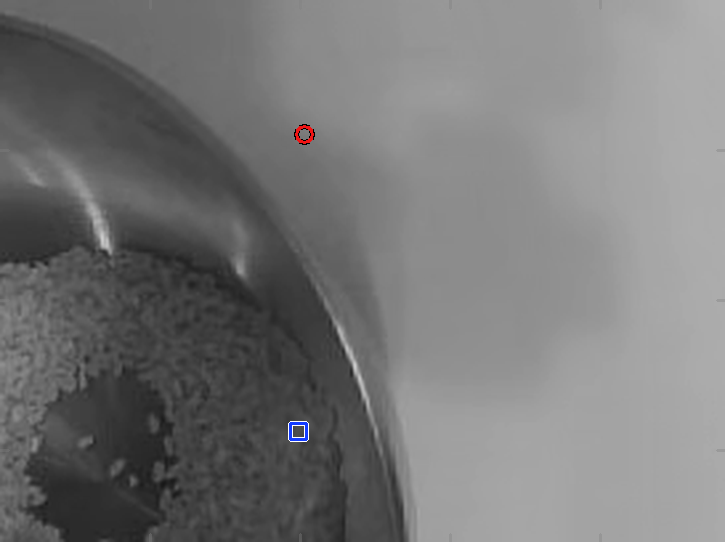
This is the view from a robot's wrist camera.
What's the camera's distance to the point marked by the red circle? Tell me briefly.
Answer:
About 12.3 in from the camera.
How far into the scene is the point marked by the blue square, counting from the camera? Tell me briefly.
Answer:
Close to 11.6 in.
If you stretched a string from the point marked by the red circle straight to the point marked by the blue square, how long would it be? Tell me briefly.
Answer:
About 2.7 in apart.
